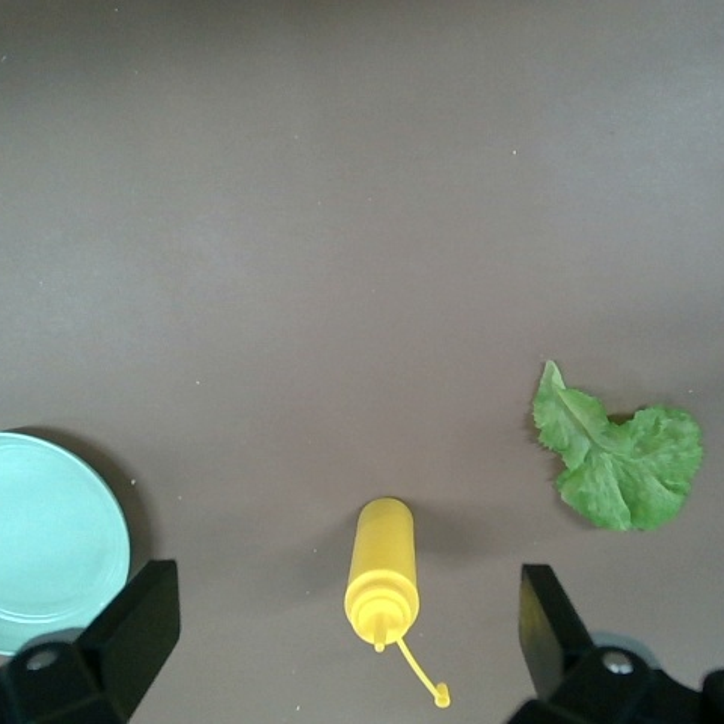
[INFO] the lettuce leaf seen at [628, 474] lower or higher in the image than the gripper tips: Higher
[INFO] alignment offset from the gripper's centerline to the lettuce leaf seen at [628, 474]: Right by 21.2 cm and down by 7.0 cm
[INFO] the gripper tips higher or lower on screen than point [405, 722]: Higher
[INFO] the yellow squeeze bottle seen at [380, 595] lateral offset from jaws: Right by 0.5 cm
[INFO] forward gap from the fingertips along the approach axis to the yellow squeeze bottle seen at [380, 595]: 18.6 cm
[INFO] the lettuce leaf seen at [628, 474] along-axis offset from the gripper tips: 31.7 cm
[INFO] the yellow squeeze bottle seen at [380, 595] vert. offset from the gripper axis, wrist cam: Down by 10.5 cm
